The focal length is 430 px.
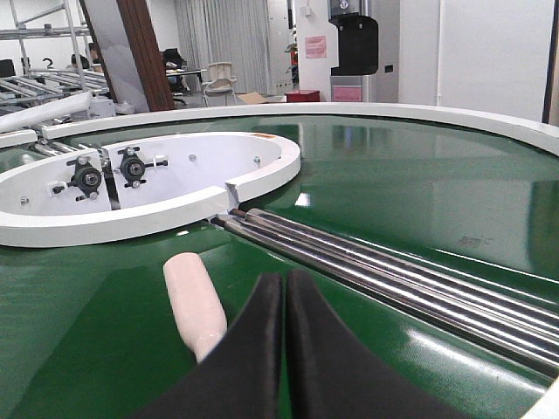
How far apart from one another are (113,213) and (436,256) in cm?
44.4

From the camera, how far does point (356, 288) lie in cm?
46.5

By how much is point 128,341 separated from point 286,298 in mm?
356

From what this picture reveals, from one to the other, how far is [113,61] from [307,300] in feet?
7.990

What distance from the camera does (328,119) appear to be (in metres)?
1.476

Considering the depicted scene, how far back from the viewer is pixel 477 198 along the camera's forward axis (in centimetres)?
67.7

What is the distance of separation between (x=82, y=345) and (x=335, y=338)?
395 mm

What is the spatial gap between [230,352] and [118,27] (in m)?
2.221

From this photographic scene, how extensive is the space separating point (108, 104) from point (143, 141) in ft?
3.497

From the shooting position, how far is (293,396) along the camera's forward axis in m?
0.086

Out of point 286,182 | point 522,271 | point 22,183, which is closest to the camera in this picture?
point 522,271

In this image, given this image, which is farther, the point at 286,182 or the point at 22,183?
the point at 22,183

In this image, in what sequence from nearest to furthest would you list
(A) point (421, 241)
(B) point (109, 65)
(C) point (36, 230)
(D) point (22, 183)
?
(A) point (421, 241)
(C) point (36, 230)
(D) point (22, 183)
(B) point (109, 65)

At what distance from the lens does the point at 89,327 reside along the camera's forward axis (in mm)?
438

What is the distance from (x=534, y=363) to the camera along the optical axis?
341 mm

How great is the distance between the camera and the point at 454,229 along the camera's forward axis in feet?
1.902

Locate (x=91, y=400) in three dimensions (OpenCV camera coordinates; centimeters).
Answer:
(-14.8, 16.1, 34.5)

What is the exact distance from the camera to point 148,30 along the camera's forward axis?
2007 mm

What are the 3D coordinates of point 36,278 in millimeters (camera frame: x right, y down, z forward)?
(-302, 103, 544)

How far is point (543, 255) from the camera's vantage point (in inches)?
19.44

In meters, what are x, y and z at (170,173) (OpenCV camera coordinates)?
(-0.294, -0.060, 1.174)

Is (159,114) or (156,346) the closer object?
(156,346)

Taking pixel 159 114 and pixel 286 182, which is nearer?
pixel 286 182
